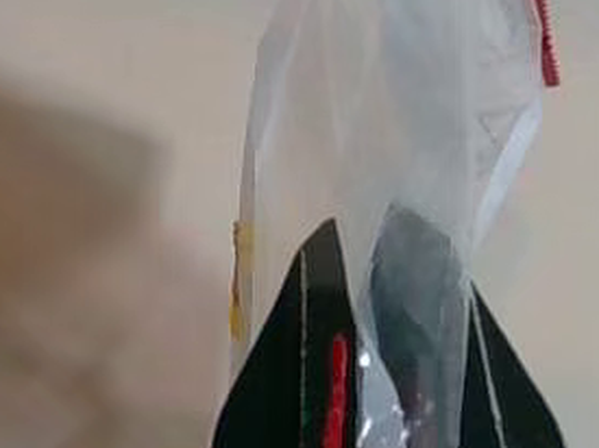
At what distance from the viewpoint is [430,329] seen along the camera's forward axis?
0.080 metres

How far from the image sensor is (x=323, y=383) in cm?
7.7

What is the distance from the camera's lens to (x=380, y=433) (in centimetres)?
7.5

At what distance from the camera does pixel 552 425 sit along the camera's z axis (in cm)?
7.7

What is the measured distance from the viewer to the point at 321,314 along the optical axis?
8.1cm

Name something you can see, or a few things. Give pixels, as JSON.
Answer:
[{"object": "crumpled clear film", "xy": [406, 44]}]

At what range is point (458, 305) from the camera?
0.080m

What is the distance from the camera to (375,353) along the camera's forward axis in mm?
79
